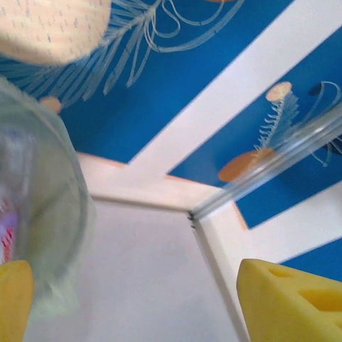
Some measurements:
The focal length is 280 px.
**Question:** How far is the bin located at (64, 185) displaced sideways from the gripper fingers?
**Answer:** left 0.071 metres

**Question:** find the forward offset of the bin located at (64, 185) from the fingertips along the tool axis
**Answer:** 0.186 metres

